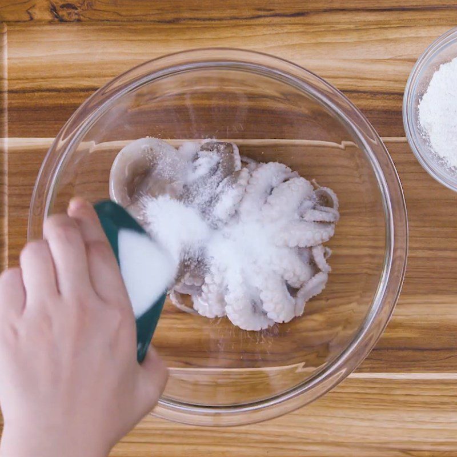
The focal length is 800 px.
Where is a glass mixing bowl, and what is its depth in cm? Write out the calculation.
Pixel: (260, 134)
Endpoints: (174, 54), (328, 388)
Apparent size = sqrt((328 - 174)^2 + (388 - 54)^2) = 368 px
Actual size: about 25.2 cm
Depth = focal length * actual size / apparent size = 800 * 25.2 / 368 = 54.8 cm
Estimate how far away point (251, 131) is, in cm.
56.3
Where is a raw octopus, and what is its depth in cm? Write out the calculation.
Pixel: (238, 224)
Endpoints: (123, 148), (320, 291)
Apparent size = sqrt((320 - 123)^2 + (291 - 148)^2) = 243 px
Actual size: about 15.8 cm
Depth = focal length * actual size / apparent size = 800 * 15.8 / 243 = 52.0 cm
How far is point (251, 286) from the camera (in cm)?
52.0
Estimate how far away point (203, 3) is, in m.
0.588
